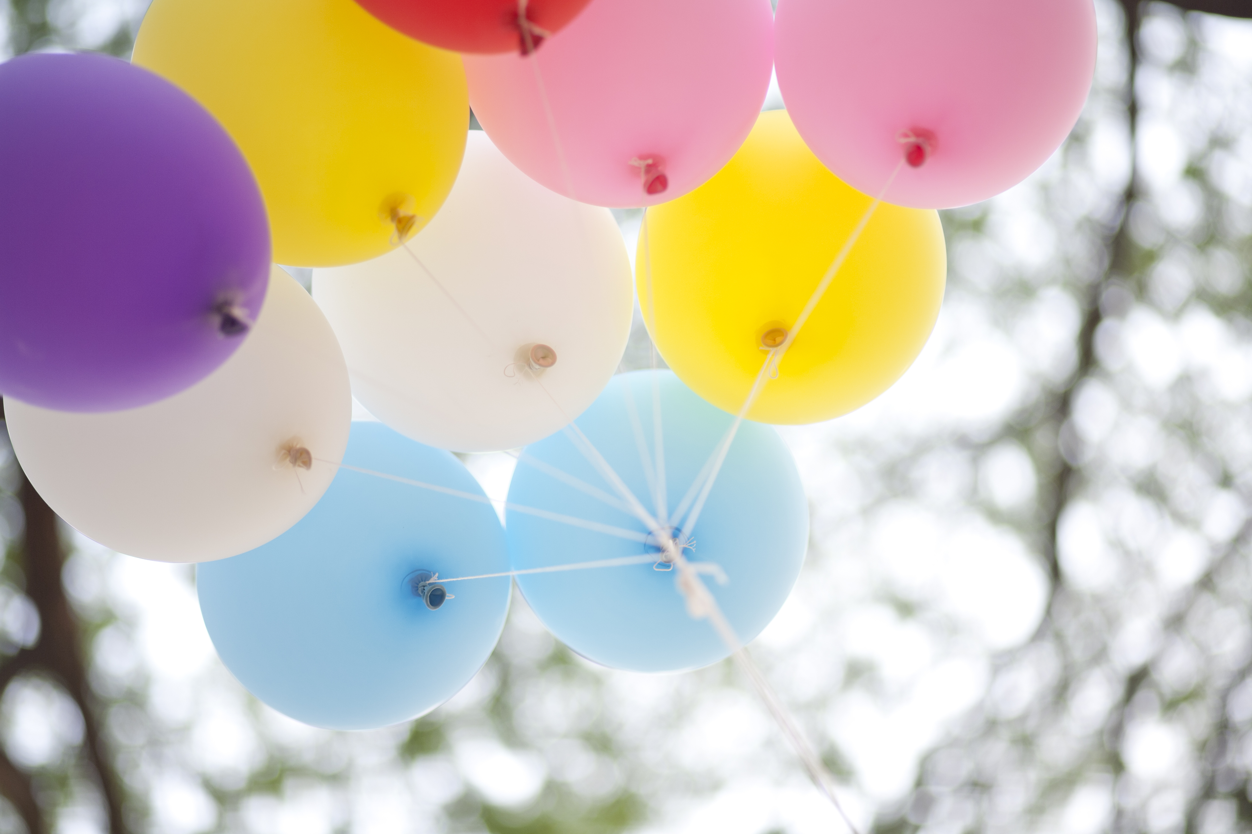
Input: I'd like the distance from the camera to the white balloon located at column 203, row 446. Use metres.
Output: 0.883 metres, roughly.
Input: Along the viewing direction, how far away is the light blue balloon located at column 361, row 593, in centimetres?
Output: About 100.2 centimetres from the camera.
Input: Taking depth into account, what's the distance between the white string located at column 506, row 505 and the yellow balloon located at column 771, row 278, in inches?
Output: They're about 12.2 inches apart.
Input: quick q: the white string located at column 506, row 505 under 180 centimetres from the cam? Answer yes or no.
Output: yes
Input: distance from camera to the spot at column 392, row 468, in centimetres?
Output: 105.3 centimetres or so.
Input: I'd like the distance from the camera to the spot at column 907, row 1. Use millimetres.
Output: 866 millimetres or so.
